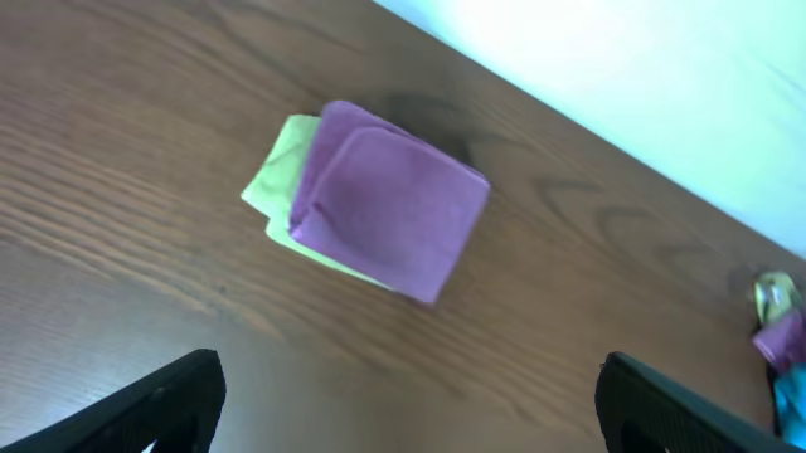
Estimate the left/right move needed to align the gripper with the cloth @ <391, 199>. Answer in centimetres. No need to be exact.
left by 1 cm
The cloth @ <391, 199>: how far in front of the fingers, along the direction the hand points?
a. 16 cm
b. 23 cm
b
